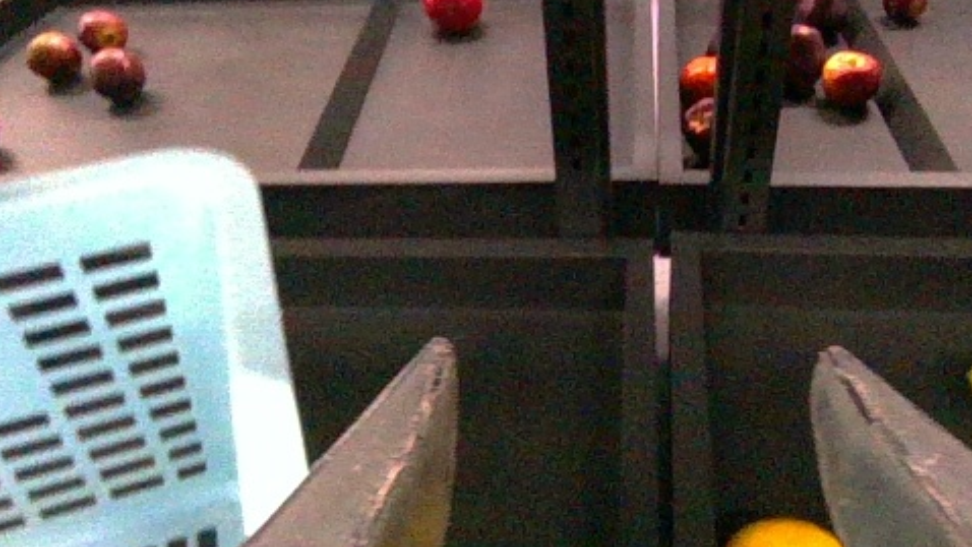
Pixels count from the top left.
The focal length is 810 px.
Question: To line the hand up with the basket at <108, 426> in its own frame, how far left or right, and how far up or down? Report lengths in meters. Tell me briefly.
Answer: Move the gripper 0.217m to the left and 0.207m down.

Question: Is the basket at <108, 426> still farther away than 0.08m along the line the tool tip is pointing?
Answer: yes

